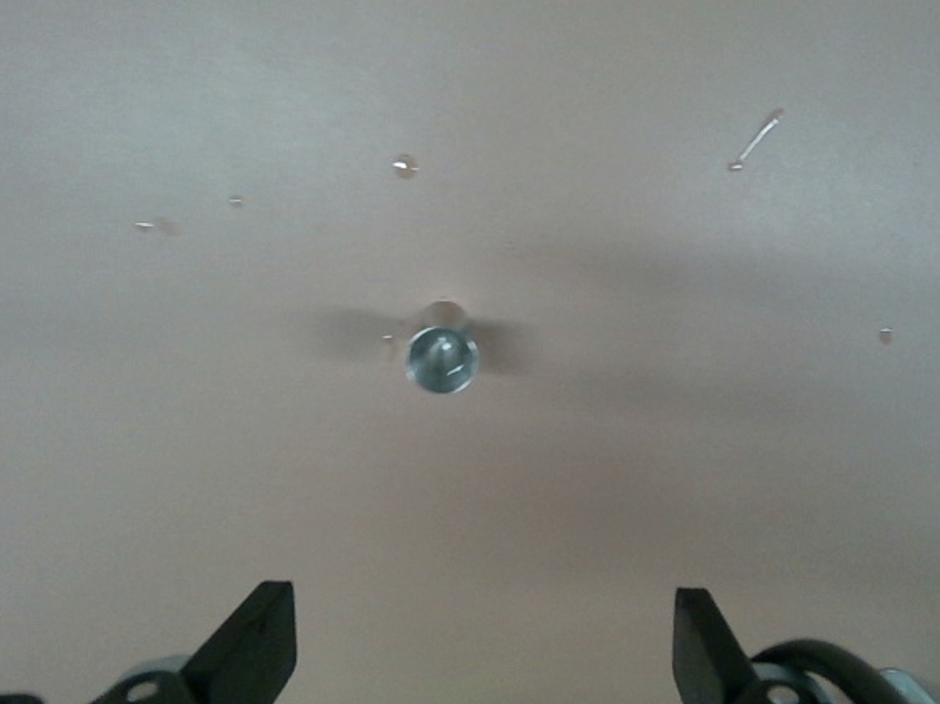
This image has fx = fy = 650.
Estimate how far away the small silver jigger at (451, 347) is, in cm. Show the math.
Actual size: about 4.6 cm
Endpoints: (408, 347), (476, 347)
Apparent size = 476 - 408 = 68 px
Distance from the camera = focal length * actual size / apparent size = 650 * 4.6 / 68 = 44.0 cm
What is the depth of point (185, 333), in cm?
52.6
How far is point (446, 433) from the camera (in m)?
0.575
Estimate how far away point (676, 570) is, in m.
0.642
